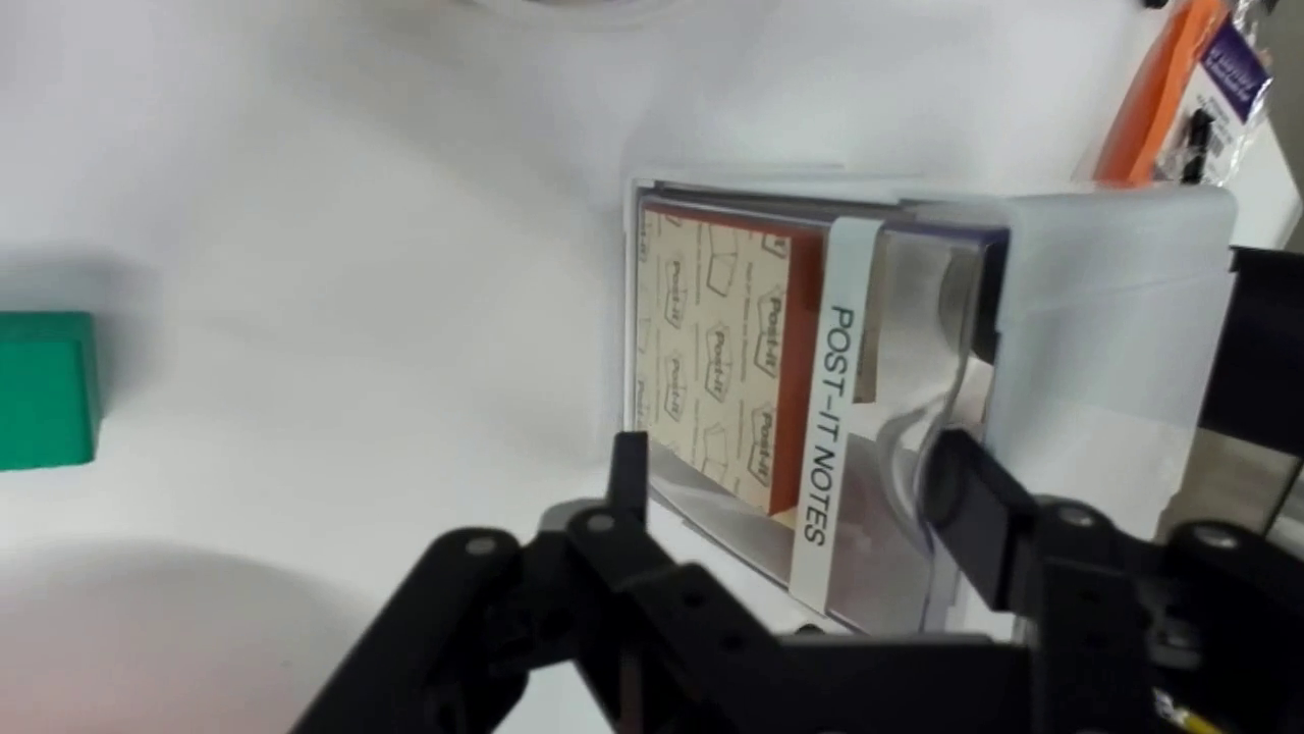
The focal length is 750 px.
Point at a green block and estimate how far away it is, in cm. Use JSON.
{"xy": [46, 388], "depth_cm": 16.7}
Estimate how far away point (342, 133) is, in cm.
21.1
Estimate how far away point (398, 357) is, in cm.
23.8
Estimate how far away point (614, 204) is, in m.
0.262
